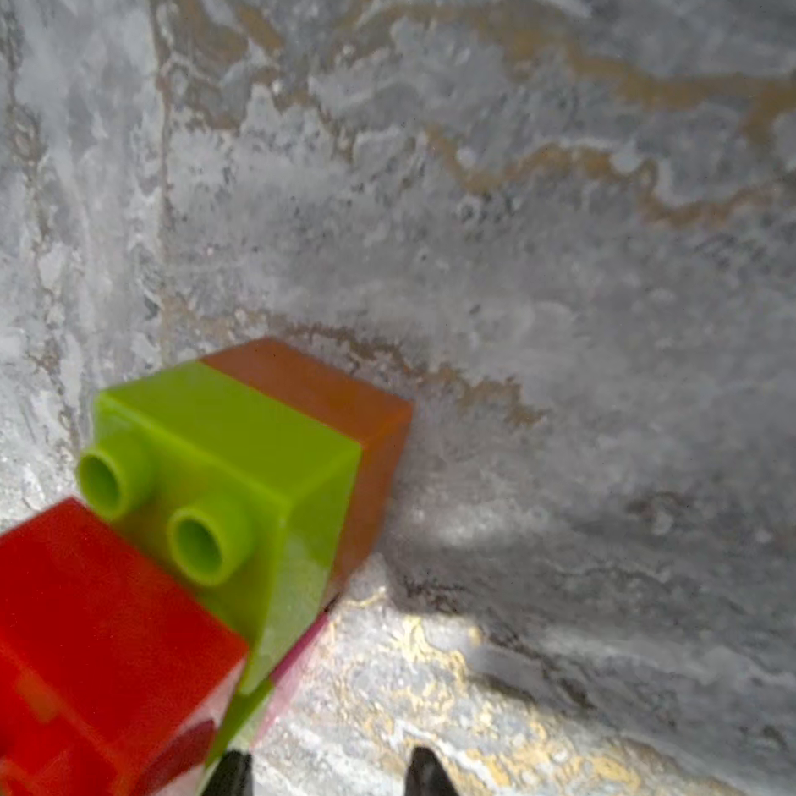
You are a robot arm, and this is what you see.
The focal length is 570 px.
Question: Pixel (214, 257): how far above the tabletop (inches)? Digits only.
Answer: 0

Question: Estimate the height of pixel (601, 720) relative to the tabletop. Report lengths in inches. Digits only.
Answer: 0

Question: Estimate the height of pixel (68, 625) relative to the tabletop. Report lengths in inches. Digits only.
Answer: 2

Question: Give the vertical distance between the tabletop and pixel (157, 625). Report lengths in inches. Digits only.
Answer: 2

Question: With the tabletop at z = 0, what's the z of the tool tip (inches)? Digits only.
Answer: 1

